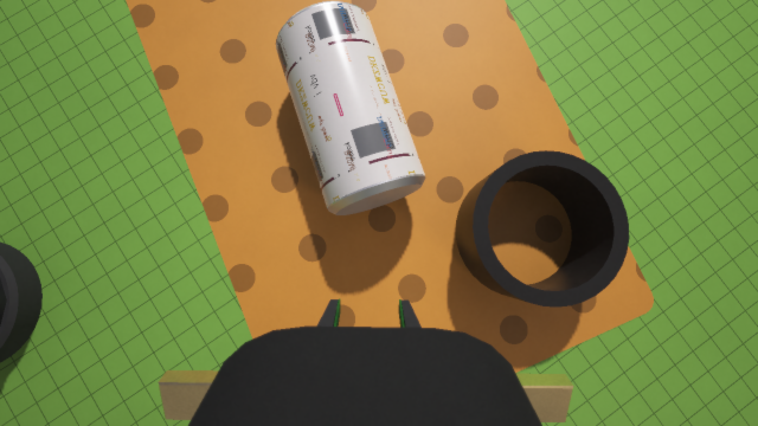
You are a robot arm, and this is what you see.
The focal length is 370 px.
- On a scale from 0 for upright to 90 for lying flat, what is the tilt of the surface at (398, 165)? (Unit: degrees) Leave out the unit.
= 62
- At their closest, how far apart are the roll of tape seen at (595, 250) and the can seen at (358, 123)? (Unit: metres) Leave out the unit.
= 0.033
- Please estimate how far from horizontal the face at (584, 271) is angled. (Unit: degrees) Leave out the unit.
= 90
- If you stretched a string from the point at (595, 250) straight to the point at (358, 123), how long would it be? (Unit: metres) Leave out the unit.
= 0.170
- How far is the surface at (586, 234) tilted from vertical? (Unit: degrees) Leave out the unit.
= 0
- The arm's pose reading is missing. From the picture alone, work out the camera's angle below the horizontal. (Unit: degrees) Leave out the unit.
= 83
